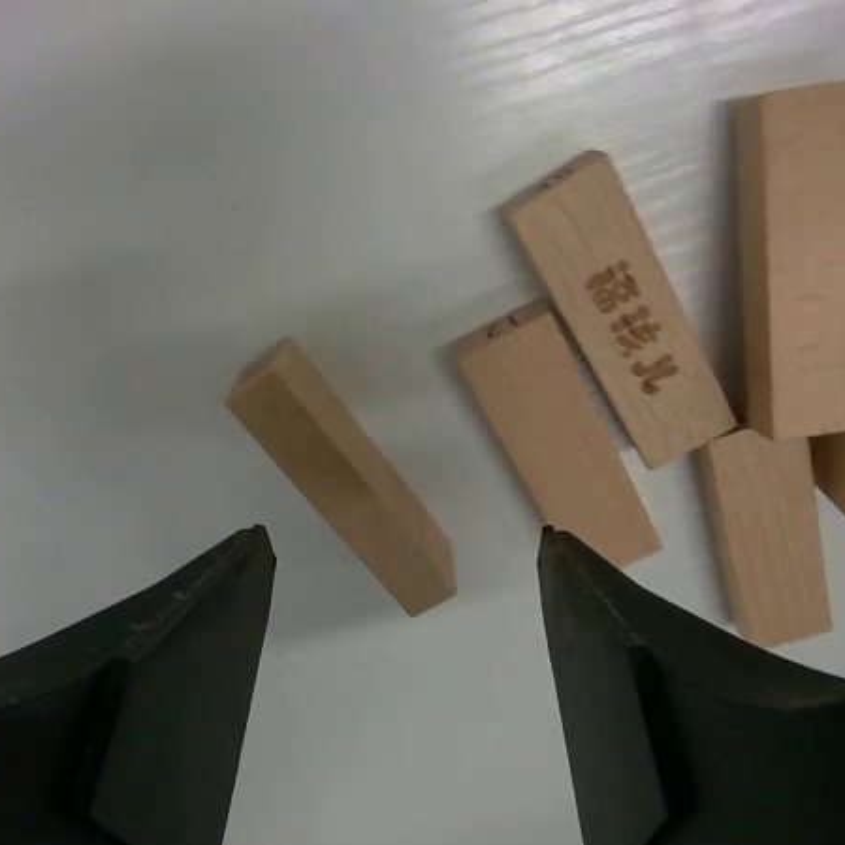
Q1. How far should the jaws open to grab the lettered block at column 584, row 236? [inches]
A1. Something like 1.0 in.

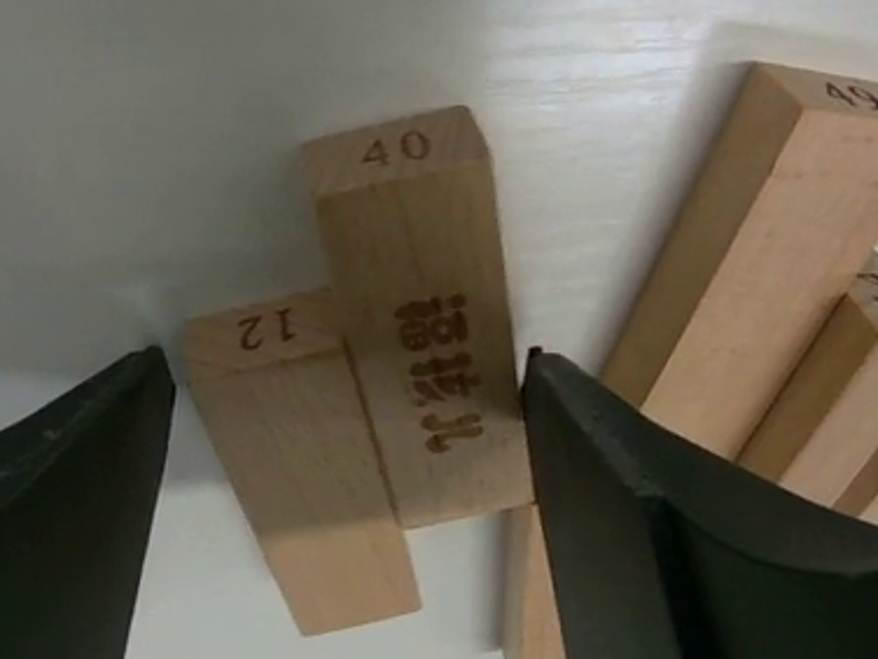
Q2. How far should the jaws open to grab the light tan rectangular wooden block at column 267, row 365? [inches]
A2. Something like 0.9 in.

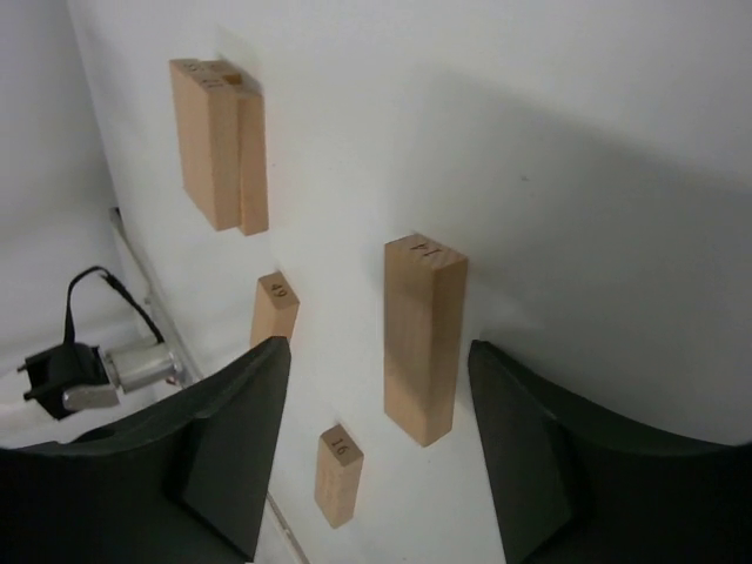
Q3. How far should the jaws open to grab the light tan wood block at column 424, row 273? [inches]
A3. Something like 1.1 in.

